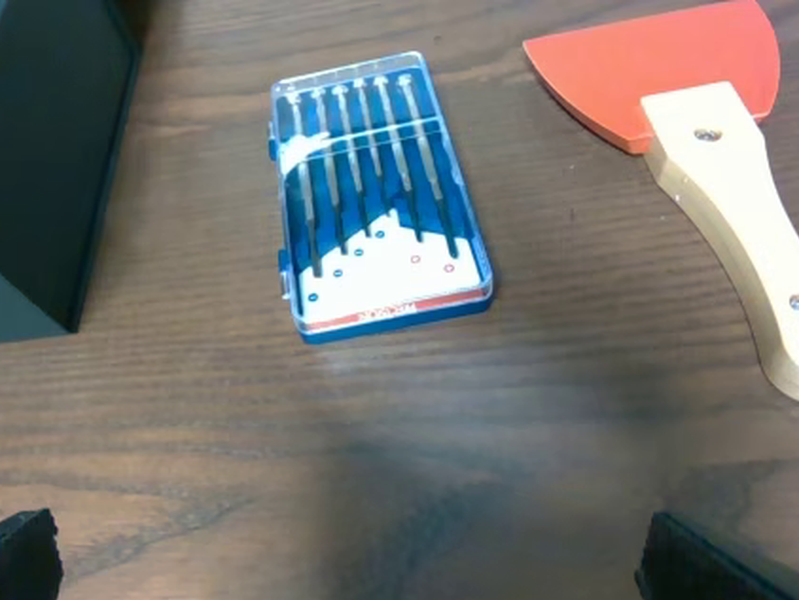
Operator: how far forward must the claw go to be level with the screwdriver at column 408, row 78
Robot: 0.225 m
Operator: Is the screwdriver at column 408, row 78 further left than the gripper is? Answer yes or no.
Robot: no
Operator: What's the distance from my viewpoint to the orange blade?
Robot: 0.251 m
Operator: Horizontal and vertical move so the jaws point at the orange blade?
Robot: 0.111 m to the right, 0.070 m up
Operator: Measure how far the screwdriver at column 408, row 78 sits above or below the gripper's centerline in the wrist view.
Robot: 0.063 m up
